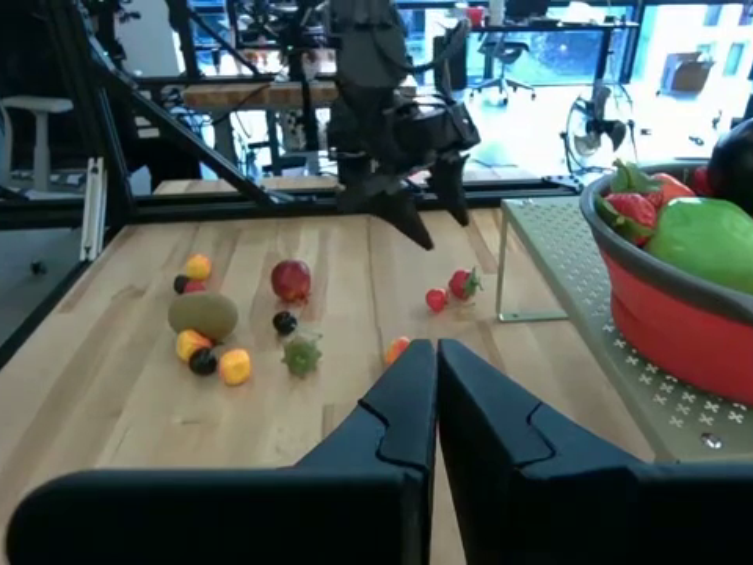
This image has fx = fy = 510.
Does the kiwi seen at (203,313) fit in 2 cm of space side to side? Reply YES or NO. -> NO.
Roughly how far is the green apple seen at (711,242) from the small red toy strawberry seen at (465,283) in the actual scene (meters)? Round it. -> Roughly 0.34 m.
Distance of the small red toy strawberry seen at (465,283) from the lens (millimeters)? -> Roughly 587 mm.
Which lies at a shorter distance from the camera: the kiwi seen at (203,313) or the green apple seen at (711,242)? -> The green apple.
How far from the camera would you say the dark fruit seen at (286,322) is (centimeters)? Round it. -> Roughly 53 cm.
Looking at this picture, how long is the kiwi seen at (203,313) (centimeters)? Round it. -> Roughly 7 cm.
